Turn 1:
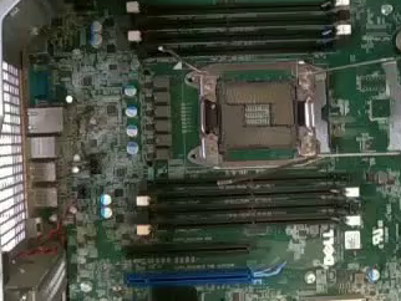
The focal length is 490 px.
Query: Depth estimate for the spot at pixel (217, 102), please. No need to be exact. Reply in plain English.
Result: Looks like 0.36 metres.
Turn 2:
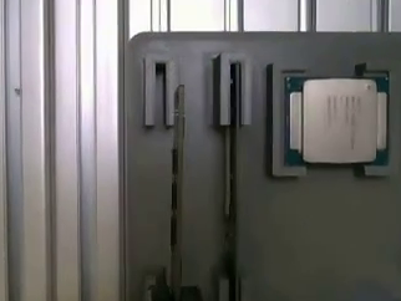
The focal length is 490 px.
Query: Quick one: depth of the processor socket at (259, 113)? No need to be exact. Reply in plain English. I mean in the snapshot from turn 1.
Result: It's about 0.36 metres away.
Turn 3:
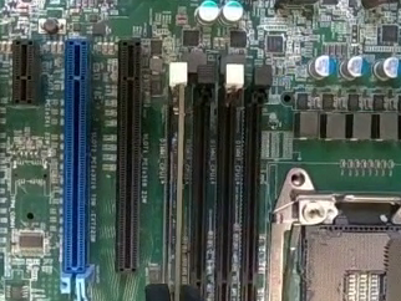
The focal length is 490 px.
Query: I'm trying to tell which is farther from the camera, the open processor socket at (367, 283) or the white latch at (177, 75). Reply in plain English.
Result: The open processor socket, by depth.
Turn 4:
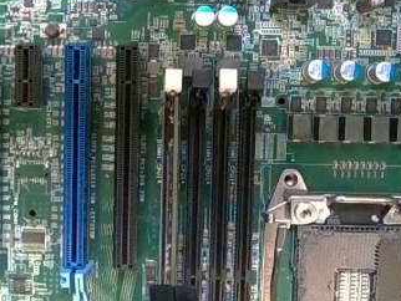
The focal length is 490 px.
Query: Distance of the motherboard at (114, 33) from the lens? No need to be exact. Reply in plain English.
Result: It's about 0.20 metres away.
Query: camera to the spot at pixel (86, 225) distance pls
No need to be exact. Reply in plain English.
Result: Depth: 0.20 metres.
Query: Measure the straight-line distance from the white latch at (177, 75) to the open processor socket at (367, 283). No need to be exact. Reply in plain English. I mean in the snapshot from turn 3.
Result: approx 0.11 metres
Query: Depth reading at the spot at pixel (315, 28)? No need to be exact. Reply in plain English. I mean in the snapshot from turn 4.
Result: Somewhere near 0.21 metres.
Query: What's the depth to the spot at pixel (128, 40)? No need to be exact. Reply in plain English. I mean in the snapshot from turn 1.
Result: Roughly 0.34 metres.
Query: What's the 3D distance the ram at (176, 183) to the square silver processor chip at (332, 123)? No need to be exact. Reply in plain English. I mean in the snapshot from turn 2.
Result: Around 0.08 metres.
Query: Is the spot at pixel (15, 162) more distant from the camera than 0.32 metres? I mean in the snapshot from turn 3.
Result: No.
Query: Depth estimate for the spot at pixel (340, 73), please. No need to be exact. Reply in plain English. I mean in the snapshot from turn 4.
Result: The depth is 0.20 metres.
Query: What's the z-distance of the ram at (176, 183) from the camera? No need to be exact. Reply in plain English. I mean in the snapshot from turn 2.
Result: About 0.26 metres from the camera.
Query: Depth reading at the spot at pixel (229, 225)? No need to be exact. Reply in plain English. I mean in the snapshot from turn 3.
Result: Roughly 0.20 metres.
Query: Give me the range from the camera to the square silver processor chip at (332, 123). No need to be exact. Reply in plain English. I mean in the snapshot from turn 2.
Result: About 0.25 metres.
